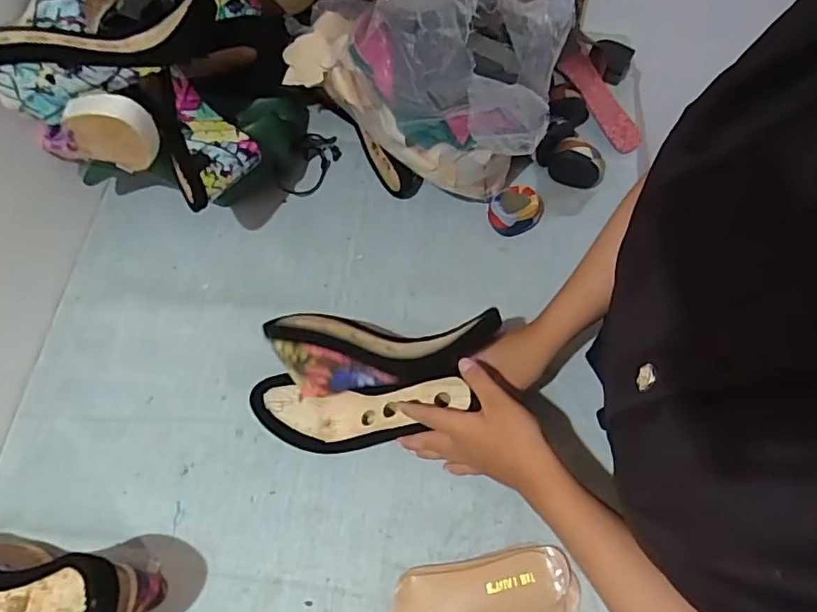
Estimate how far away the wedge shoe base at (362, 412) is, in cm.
56.4
